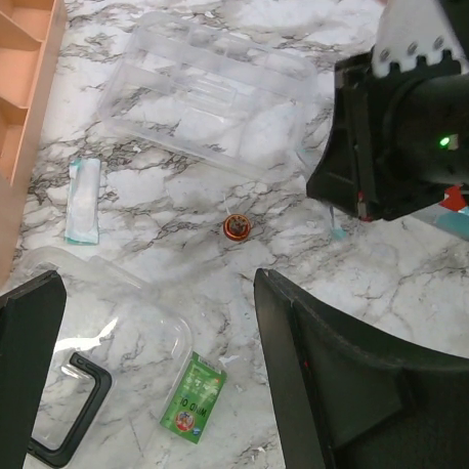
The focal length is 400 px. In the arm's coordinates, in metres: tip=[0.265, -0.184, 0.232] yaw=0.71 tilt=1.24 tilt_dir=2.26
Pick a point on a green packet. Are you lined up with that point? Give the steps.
Green packet: at (194, 411)
Spot straight below the gripper: (149, 338)
Offset right in the image ≈ 0.036 m
Offset up in the image ≈ -0.059 m
Image right, in the arm's axes = (cos(yaw), sin(yaw)) = (cos(0.71), sin(0.71)) = (0.758, 0.652)
Image up, in the arm's axes = (-sin(yaw), cos(yaw)) = (-0.652, 0.758)
Move = offset right × image right + offset up × image up = 0.036 × (0.758, 0.652) + (-0.059) × (-0.652, 0.758) = (0.066, -0.021) m
Goal = tip + move = (0.265, -0.184) + (0.066, -0.021) = (0.331, -0.205) m
Length of the move = √(0.066² + (-0.021)²) = 0.069 m
Lined up (within 0.02 m)? 0.069 ≥ 0.02, so no
